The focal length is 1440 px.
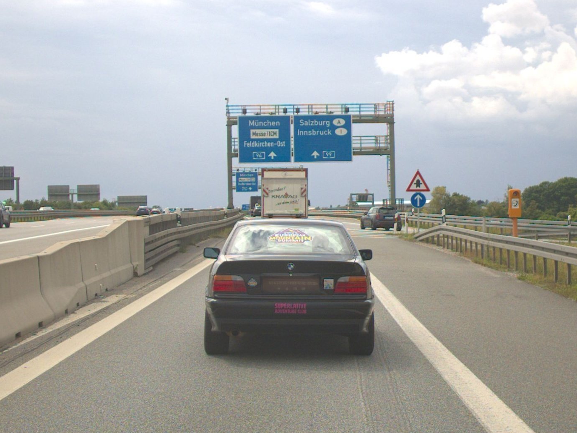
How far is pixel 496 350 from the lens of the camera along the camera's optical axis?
48.9 ft

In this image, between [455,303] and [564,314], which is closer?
[564,314]

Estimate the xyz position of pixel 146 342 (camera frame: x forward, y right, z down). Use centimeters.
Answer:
(1557, -153, 136)

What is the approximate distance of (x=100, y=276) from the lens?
22.3 metres

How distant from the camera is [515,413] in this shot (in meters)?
10.4

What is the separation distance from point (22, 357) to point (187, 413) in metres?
4.17

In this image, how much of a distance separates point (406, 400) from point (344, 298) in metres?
1.91

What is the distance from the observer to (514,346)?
50.6 ft

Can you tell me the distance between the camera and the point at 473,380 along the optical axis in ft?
40.6

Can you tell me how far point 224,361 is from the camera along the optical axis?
13403 mm

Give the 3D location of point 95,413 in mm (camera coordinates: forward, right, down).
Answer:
(10297, -1376, 1397)

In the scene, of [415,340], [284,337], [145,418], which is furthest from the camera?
[415,340]

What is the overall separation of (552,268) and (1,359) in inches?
774

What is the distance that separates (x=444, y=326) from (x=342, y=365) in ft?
15.5

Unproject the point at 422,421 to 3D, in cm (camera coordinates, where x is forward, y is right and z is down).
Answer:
(997, 93, 141)

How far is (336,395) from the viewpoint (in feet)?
37.1

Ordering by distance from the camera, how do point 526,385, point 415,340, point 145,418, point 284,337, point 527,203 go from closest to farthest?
point 145,418
point 526,385
point 284,337
point 415,340
point 527,203

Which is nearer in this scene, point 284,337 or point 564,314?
point 284,337

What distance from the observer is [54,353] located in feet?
47.0

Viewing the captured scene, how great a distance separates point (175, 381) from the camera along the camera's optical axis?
39.7 ft

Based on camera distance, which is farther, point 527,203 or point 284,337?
point 527,203

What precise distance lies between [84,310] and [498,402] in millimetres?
9846

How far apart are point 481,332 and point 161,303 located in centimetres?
589
